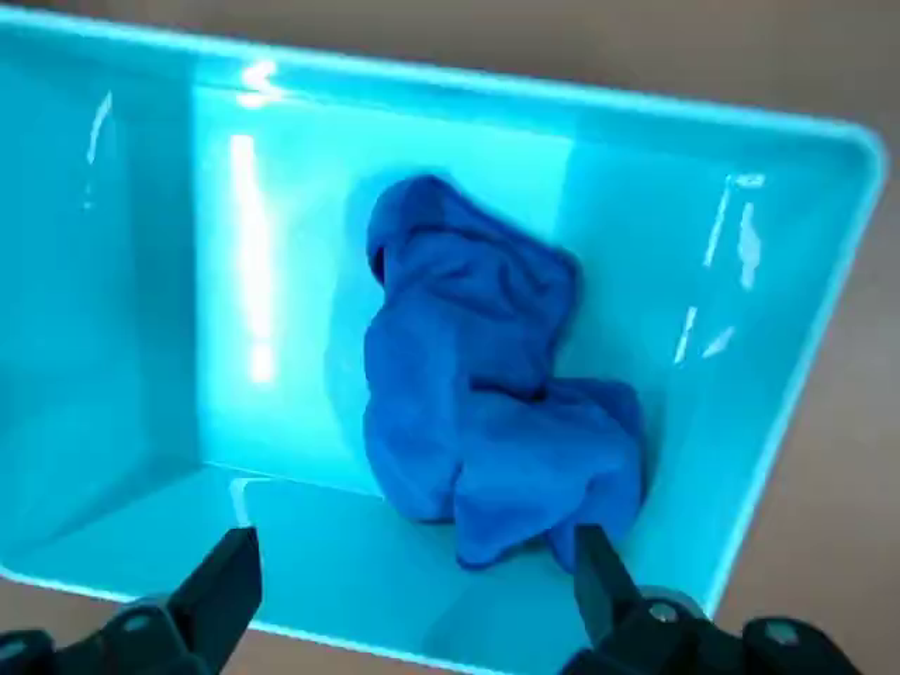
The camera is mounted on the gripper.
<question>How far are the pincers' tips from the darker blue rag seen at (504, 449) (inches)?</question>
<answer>3.5</answer>
